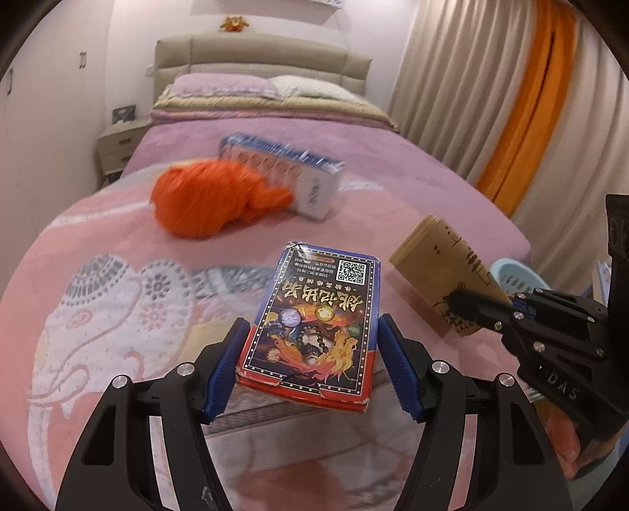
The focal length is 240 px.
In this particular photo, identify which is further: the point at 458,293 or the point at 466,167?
the point at 466,167

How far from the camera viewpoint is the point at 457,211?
0.85m

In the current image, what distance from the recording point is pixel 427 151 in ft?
6.42

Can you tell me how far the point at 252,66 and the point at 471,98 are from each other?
1781mm

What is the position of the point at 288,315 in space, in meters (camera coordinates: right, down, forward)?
(-0.013, 0.026, 0.113)

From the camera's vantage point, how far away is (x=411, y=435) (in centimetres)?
12.4

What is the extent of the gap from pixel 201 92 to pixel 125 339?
4.891ft

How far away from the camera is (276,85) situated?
1.29 m

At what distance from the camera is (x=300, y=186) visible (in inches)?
8.92

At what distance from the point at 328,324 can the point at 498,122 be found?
2080mm

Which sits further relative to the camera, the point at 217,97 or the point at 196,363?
the point at 217,97

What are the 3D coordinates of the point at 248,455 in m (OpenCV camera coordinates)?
(-0.039, 0.112, 0.102)

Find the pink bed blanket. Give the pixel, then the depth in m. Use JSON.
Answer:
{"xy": [118, 243], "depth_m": 0.172}

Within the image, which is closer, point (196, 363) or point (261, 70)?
point (196, 363)

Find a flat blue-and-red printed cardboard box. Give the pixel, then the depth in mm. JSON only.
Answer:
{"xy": [315, 323], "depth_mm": 112}

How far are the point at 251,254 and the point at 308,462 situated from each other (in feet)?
0.54

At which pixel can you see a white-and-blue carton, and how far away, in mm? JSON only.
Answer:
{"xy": [290, 177], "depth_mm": 224}

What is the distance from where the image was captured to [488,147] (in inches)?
54.26

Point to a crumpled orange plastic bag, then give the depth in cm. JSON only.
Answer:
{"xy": [207, 200], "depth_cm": 17.6}

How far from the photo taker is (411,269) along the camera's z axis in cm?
17.1

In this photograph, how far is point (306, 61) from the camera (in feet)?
5.03
